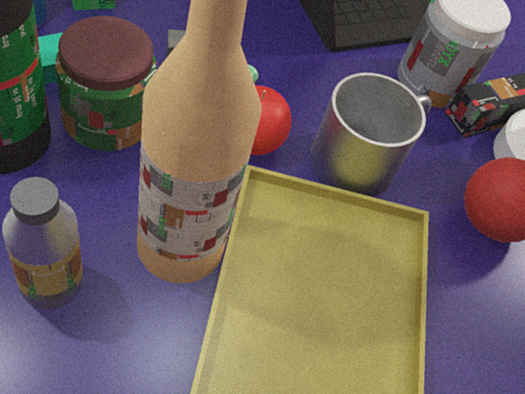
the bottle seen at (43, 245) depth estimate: 17 in
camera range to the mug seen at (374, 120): 26 in
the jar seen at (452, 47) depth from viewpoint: 25 in
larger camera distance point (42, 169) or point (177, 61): Point (42, 169)
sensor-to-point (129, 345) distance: 20 in
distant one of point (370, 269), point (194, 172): Point (370, 269)
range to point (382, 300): 22 in
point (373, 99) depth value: 25 in
